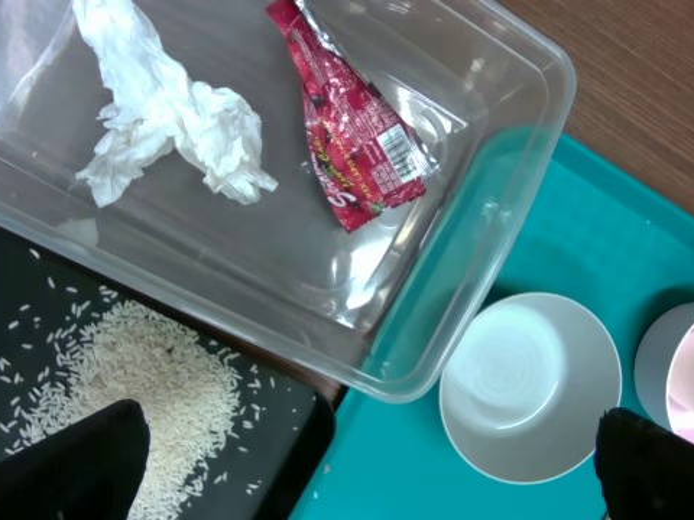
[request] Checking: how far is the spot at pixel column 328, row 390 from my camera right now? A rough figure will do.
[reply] 32 cm
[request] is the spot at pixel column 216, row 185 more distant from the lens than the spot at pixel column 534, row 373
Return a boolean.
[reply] false
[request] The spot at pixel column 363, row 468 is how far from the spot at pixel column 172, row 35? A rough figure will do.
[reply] 31 cm
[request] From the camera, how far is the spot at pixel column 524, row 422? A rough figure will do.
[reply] 33 cm
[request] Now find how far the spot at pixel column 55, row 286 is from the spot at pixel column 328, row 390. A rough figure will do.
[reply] 18 cm
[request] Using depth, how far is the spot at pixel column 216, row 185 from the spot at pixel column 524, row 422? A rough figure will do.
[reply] 26 cm
